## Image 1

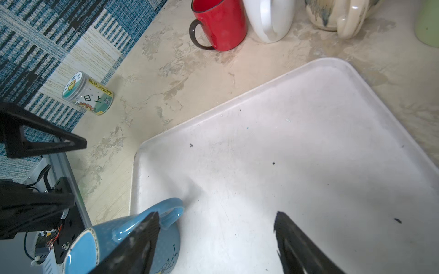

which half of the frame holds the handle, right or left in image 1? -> right
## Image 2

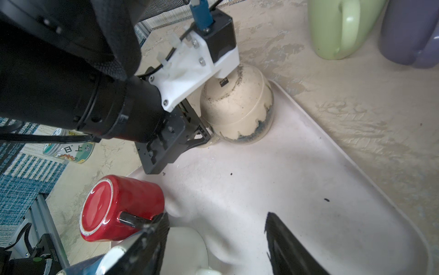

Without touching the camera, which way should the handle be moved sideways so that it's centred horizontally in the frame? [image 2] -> left
